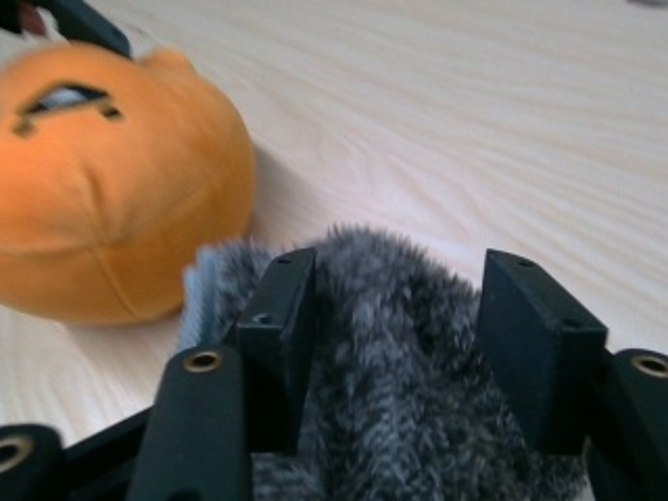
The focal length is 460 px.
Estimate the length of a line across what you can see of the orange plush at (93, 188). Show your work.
Real span ≈ 10.9 cm
Edge pixels: (93, 46), (93, 322)
Span in pixels = 322 − 46 = 276 px
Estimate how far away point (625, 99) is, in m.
0.253
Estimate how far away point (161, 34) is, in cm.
42.0
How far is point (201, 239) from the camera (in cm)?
17.3
